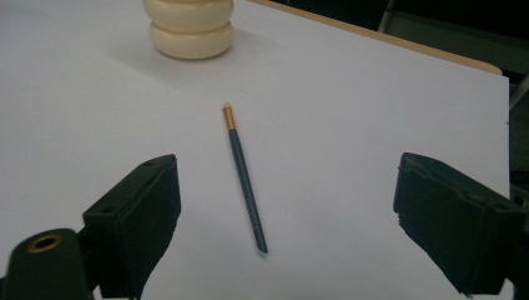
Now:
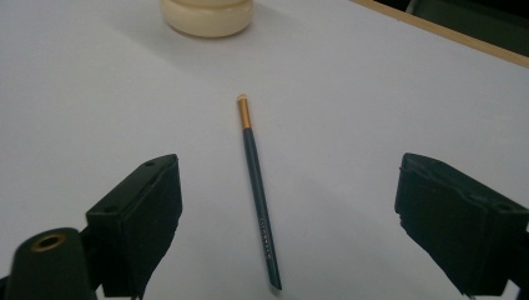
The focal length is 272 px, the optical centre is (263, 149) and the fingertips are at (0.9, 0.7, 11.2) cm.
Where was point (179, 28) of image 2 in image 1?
[167, 52]
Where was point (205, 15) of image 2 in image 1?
[190, 40]
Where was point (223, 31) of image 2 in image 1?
[207, 53]
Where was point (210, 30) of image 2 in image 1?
[195, 53]
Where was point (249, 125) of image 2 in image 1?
[234, 130]
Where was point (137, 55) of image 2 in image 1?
[131, 77]
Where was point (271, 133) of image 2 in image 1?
[254, 134]
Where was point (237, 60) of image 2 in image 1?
[221, 76]
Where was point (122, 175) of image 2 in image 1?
[120, 176]
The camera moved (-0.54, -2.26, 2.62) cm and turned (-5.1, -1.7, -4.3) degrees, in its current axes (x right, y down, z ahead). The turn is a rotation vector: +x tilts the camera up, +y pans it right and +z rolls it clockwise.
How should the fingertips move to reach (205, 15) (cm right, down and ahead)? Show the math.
Match in image 1: (190, 40)
Lens distortion: small
With the camera's turn undone = (190, 40) rotated by (5.1, 1.7, 4.3) degrees = (205, 7)
Shift in y = 7 − 15 = -8 px, too small to triangulate
Estimated depth ≈ 26.8 cm
Right of the camera = (x − centre x) × depth ÷ focal length = (205 − 263) × 26.8 ÷ 272 = -5.7 cm
Down from the camera = (y − centre y) × depth ÷ focal length = (15 − 149) × 26.8 ÷ 272 = -13.2 cm
From the fingertips = (right, down, depth) − fingertips = (-5.7, -13.2, 26.8) − (0.9, 0.7, 11.2) = (-6.6, -13.9, 15.6) cm
Between the fingers? no
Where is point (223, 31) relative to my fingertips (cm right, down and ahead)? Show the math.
Match in image 1: (207, 53)
Lens distortion: small
With the camera's turn undone = (207, 53) rotated by (5.1, 1.7, 4.3) degrees = (222, 22)
Shift in y = 22 − 31 = -9 px, too small to triangulate
Estimated depth ≈ 28.4 cm
Right of the camera = (x − centre x) × depth ÷ focal length = (223 − 263) × 28.4 ÷ 272 = -4.2 cm
Down from the camera = (y − centre y) × depth ÷ focal length = (31 − 149) × 28.4 ÷ 272 = -12.3 cm
From the fingertips = (right, down, depth) − fingertips = (-4.2, -12.3, 28.4) − (0.9, 0.7, 11.2) = (-5.1, -13.0, 17.2) cm
Between the fingers? no
